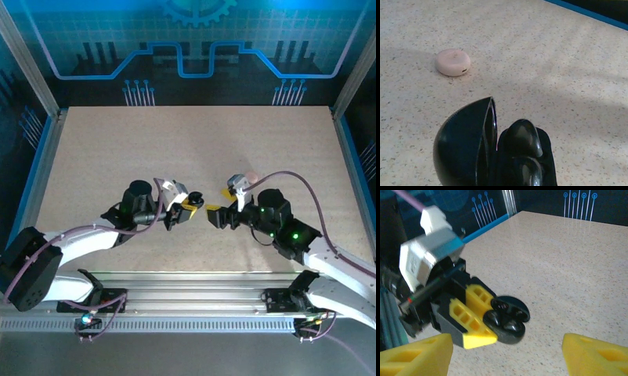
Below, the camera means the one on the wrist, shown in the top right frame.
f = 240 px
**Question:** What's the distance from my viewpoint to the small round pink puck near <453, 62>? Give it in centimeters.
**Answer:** 33.3 cm.

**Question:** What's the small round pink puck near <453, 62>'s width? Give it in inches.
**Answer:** 1.9 in.

